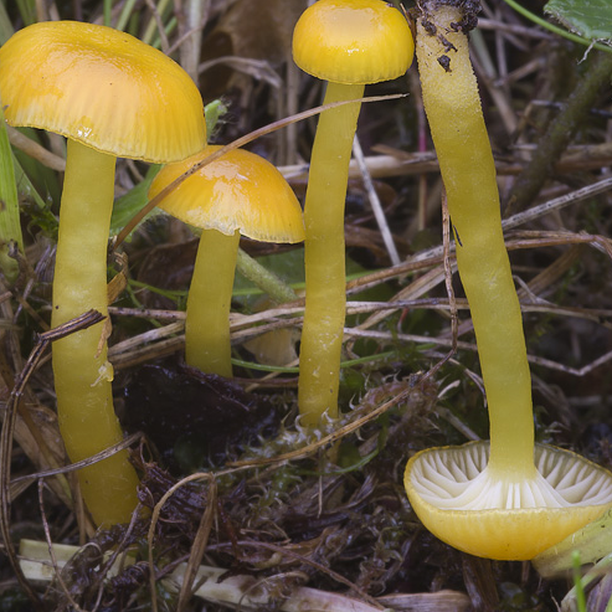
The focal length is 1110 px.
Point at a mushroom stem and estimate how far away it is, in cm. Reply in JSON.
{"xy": [479, 234], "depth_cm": 11.4}
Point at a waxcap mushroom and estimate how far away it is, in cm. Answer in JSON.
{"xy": [97, 129], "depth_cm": 10.7}
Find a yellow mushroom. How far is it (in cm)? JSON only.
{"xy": [507, 466], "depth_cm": 12.1}
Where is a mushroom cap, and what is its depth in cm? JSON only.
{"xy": [505, 500], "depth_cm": 12.0}
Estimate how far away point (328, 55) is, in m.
0.111
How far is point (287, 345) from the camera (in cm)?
14.8
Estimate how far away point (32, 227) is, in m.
0.146
